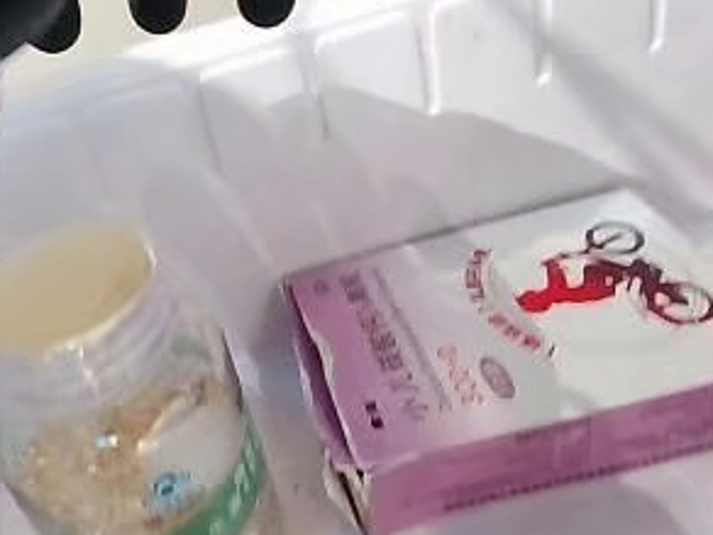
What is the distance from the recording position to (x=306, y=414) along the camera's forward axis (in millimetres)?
224

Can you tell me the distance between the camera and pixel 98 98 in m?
0.195

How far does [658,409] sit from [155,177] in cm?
14.1

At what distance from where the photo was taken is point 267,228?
232 mm

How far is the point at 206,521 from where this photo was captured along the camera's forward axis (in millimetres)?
158

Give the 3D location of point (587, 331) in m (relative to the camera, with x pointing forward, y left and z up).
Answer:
(0.207, -0.057, -0.015)

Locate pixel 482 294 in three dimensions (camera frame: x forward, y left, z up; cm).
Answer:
(22.0, -3.4, -0.7)

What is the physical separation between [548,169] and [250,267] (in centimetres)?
9.7

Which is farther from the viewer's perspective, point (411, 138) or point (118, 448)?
point (411, 138)

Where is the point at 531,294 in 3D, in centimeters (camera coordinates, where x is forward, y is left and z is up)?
(21.8, -4.6, -0.7)

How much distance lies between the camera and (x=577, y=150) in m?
0.240

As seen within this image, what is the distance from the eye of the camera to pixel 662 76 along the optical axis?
23.1 centimetres

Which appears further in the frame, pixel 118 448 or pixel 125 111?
pixel 125 111

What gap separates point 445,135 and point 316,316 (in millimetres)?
66

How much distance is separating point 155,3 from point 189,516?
10.3cm

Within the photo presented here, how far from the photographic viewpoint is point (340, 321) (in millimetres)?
219

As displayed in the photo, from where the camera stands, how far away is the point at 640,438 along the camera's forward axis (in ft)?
0.646

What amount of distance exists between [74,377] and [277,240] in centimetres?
10.7

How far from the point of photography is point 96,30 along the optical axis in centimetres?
44.6

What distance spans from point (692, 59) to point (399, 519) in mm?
152
